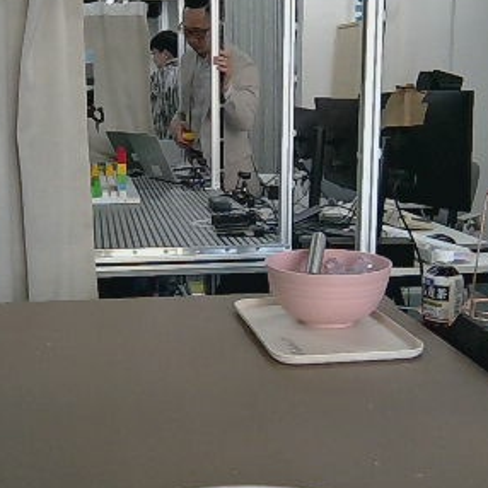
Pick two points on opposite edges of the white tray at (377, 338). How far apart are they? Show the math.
True size ~ 26.0 cm
Opposite edges: (250, 326), (421, 350)
Apparent size = sqrt((421 - 250)**2 + (350 - 326)**2) = 173 px
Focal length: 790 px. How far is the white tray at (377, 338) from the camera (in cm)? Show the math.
Depth = focal length * true size / apparent size = 790 * 26.0 / 173 = 118.7 cm
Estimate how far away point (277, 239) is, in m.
2.142
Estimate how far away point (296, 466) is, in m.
0.780
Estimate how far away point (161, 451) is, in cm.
81.5
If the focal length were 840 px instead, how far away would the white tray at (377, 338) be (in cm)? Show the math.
Depth = focal length * true size / apparent size = 840 * 26.0 / 173 = 126.2 cm
